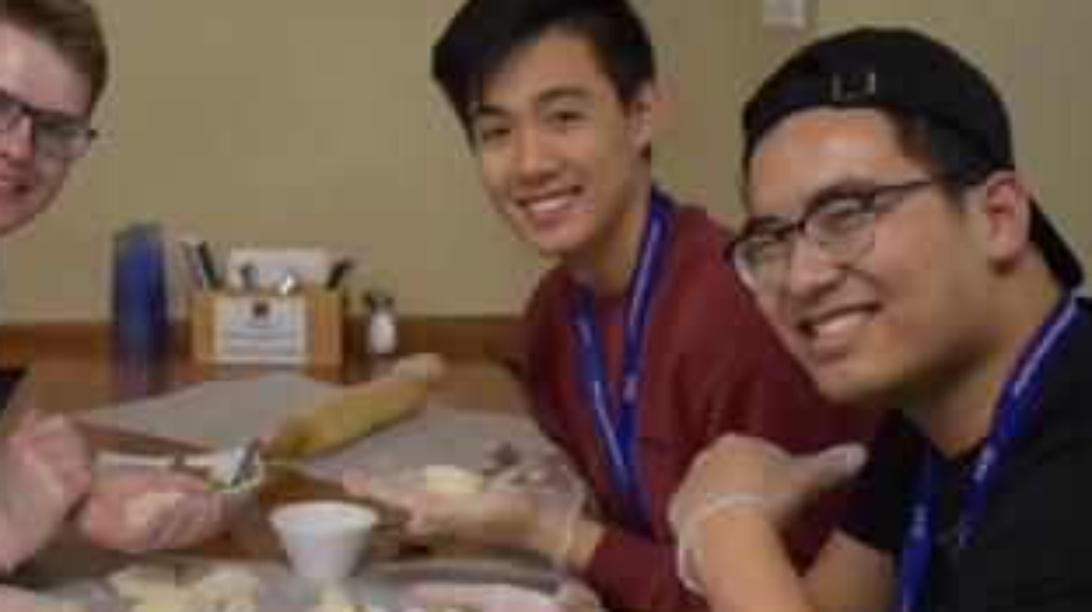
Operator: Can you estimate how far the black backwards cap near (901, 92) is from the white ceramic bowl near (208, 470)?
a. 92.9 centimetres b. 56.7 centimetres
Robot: a
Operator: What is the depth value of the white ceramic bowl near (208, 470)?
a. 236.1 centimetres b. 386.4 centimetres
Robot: a
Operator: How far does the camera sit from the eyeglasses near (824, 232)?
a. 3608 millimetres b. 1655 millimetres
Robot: b
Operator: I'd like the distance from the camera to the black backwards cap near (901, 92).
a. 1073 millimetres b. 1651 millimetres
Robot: b
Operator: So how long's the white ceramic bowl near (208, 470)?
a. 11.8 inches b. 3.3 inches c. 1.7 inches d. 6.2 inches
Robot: d
